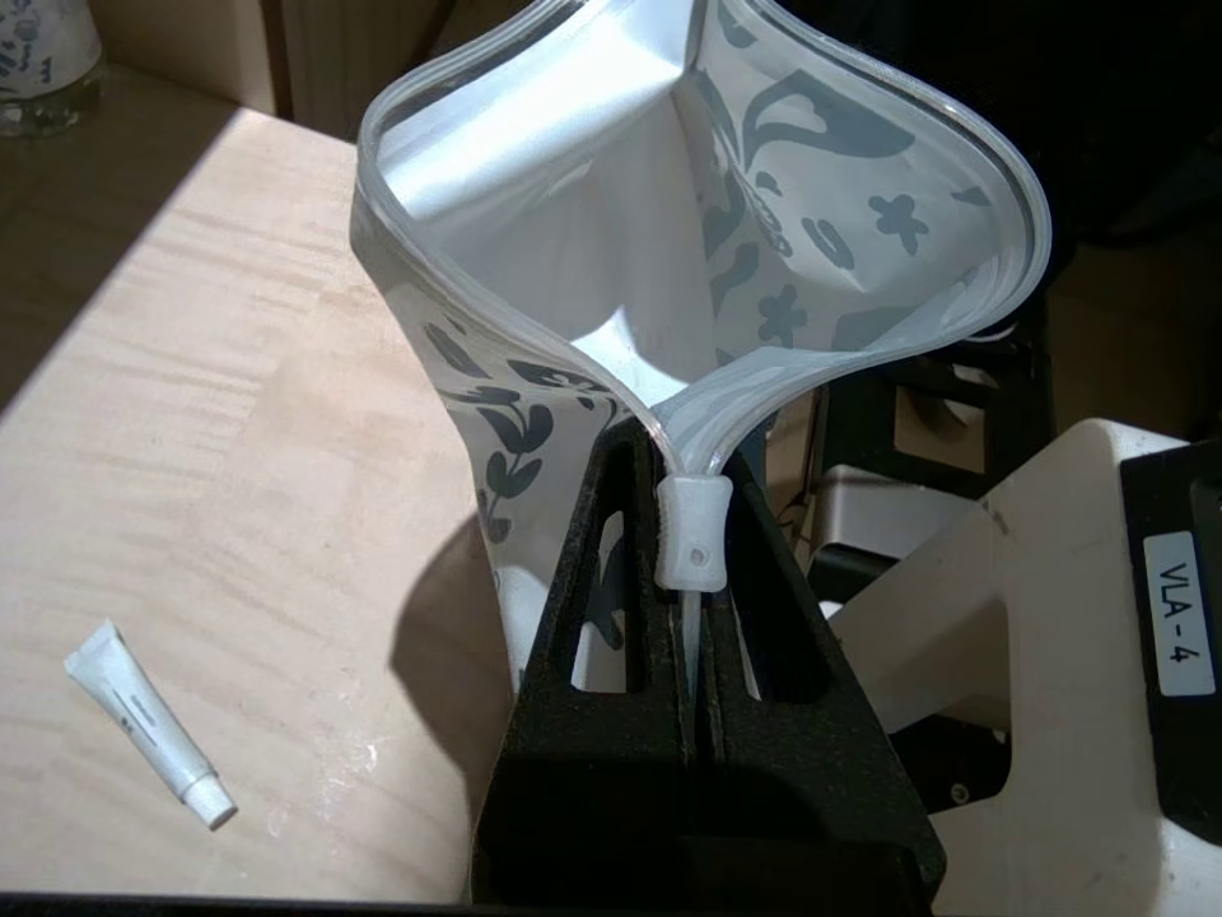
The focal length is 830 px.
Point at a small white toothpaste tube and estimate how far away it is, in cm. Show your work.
Position in the image: (99, 664)
Endpoints: (85, 641), (215, 828)
Size in pixels = √((215 − 85)² + (828 − 641)²) = 228 px
Physical size ≈ 7.4 cm
Distance = focal length × physical size ÷ size in pixels = 830 × 7.4 ÷ 228 = 26.9 cm
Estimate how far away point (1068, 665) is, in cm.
21.1
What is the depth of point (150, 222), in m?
0.346
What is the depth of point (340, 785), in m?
0.264
